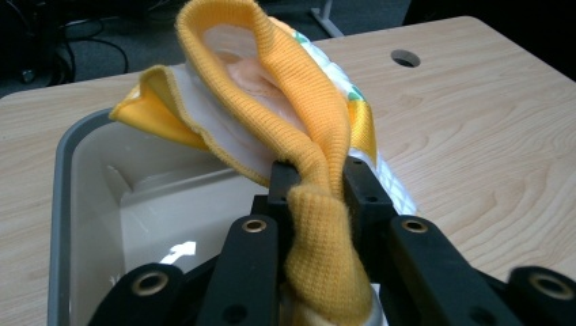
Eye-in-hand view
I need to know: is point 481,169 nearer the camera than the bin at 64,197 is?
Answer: no
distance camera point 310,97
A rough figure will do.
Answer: Estimated at 0.11 meters.
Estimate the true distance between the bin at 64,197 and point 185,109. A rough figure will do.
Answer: They're about 0.12 meters apart.
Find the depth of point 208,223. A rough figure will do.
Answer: About 0.27 meters from the camera.
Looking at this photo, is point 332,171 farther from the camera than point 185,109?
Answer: no
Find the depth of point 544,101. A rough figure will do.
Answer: Somewhere near 0.45 meters.
